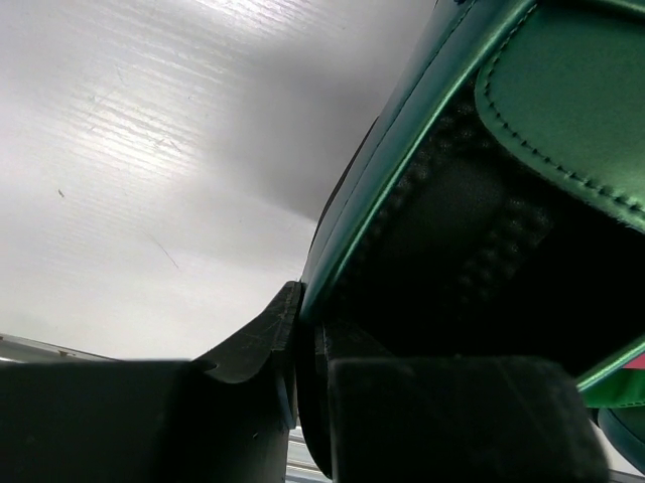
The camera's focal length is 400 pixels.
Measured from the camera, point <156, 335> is 10.0in away.
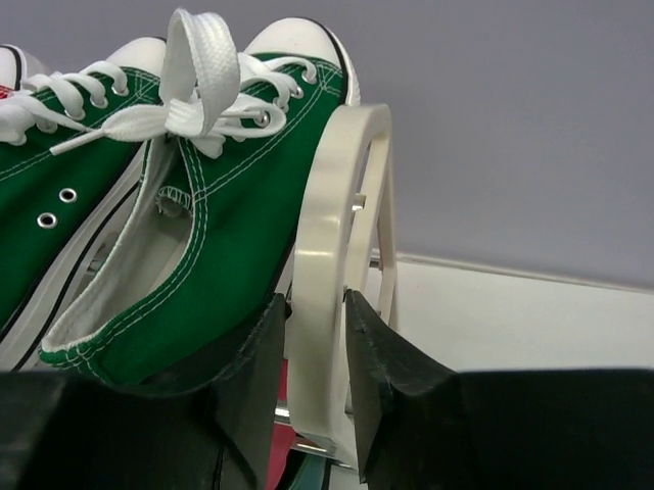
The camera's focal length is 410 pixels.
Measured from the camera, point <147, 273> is 6.3in away.
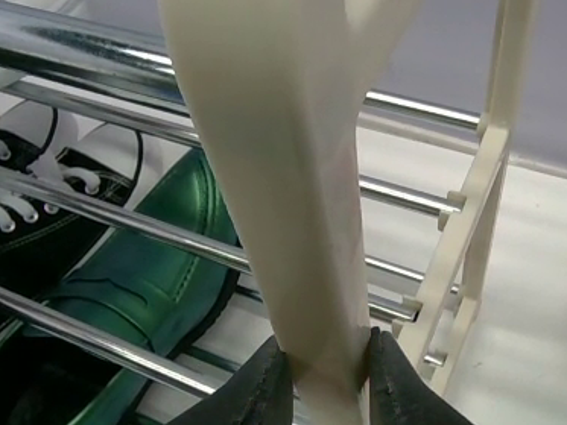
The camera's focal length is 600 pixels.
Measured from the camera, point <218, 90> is 3.2in away.
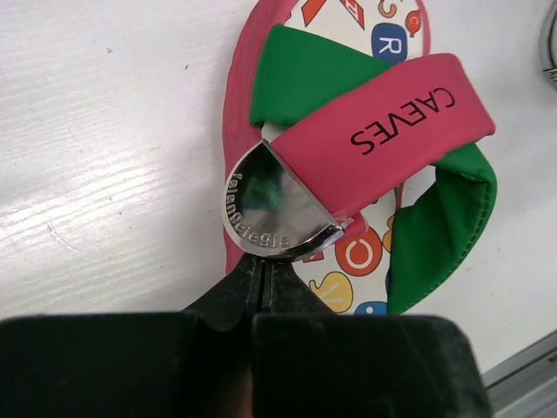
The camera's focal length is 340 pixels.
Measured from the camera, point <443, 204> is 5.9in away.
